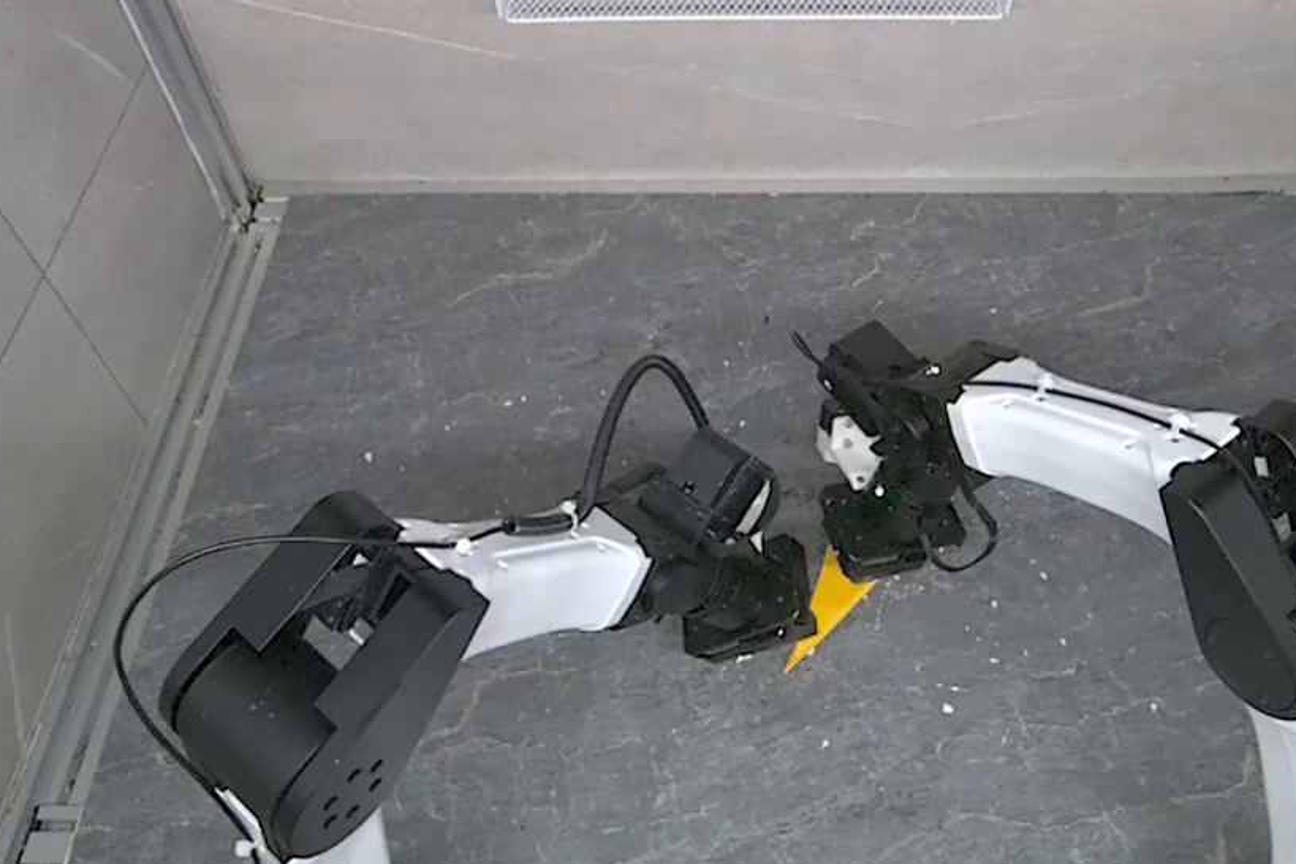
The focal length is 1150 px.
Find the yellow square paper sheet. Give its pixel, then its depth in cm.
(837, 595), 93.7 cm
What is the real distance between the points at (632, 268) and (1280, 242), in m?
0.673
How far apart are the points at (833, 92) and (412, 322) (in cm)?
47.9
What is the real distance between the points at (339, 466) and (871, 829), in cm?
54.0
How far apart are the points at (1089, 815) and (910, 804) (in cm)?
12.8
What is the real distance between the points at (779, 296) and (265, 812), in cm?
74.6
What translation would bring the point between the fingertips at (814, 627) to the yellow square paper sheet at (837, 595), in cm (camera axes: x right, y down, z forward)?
2.1, -1.7, 2.9
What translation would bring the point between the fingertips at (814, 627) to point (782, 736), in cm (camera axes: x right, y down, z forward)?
-2.6, 7.1, -3.8
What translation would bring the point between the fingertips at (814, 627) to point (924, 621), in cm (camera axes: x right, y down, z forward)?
9.0, 0.1, 1.9
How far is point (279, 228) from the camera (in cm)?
121.6
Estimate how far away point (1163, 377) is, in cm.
108.3
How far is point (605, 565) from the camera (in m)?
0.639
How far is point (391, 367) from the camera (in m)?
1.094
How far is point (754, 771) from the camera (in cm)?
85.1
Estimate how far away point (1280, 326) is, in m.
1.130
